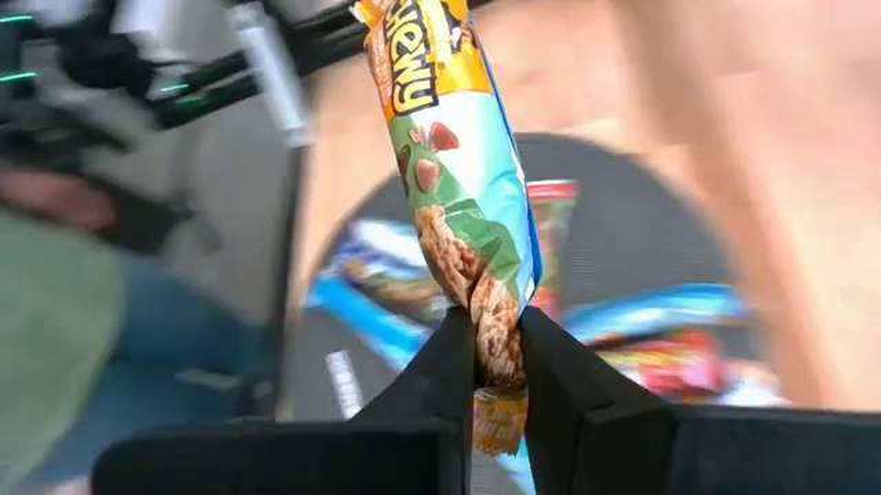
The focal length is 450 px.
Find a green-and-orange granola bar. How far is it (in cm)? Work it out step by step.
Position in the image: (452, 173)
Endpoints: (418, 232), (529, 200)
Apparent span = √((529 − 418)² + (232 − 200)²) = 116 px
Actual span ≈ 2.7 cm
Distance from the camera = focal length × actual span / apparent span = 450 × 2.7 / 116 = 10.5 cm
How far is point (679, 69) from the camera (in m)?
0.361
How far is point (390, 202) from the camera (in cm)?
43.2
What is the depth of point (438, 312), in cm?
35.6
